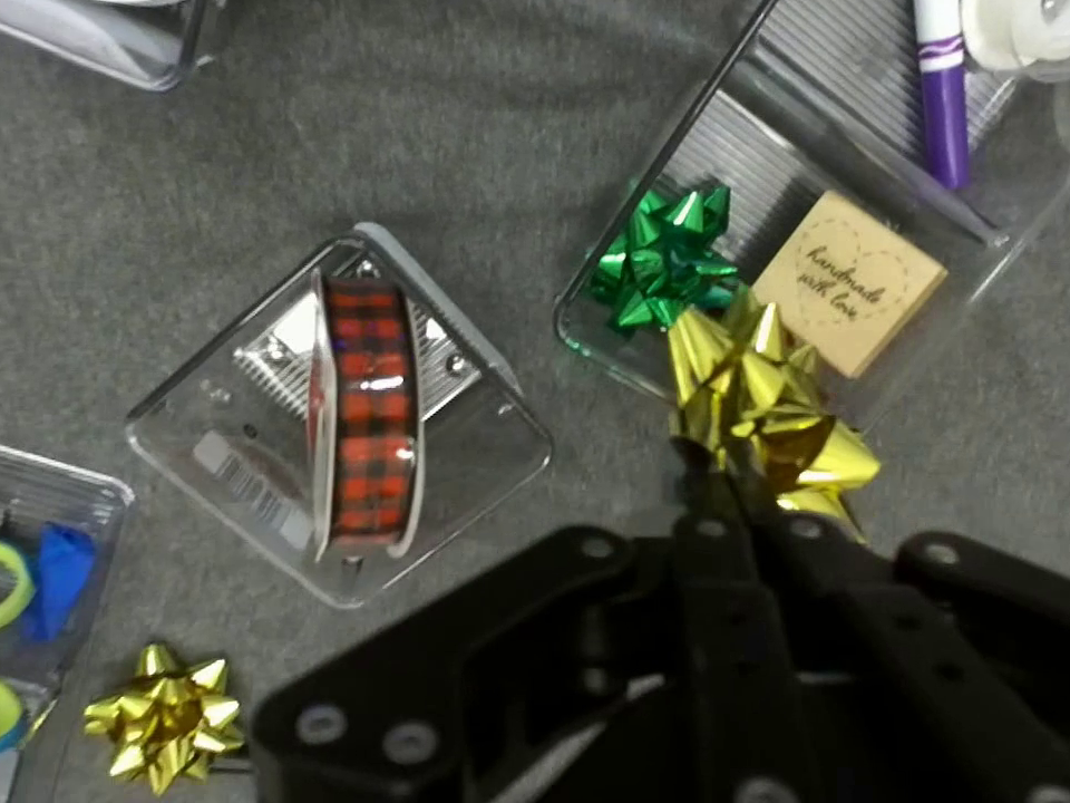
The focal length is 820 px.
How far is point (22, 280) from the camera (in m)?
0.307
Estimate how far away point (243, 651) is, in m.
0.385
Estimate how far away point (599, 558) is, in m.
0.117
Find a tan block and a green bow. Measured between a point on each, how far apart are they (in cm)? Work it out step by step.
Tan block: at (849, 286), depth ≈ 29.9 cm
Green bow: at (661, 262), depth ≈ 30.9 cm
Offset in the image plane ≈ 6.8 cm
Depth offset = 30.9 - 29.9 = 1.0 cm
Total distance = √(offset in the image plane² + depth offset²) = √(6.8² + 1.0²) = 6.9 cm
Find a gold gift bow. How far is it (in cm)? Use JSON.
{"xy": [775, 406], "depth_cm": 15.9}
